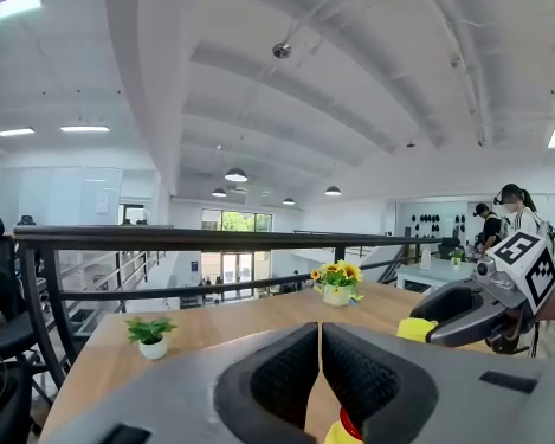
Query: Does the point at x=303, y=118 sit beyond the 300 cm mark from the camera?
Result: yes
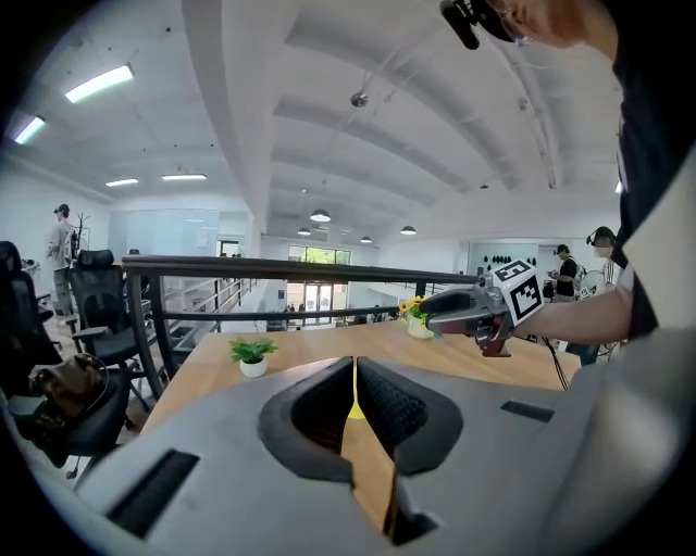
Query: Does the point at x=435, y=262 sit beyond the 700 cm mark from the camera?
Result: no
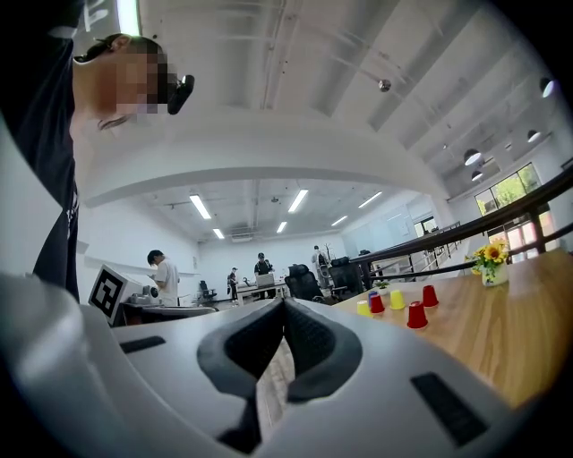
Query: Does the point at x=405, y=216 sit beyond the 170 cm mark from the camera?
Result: yes
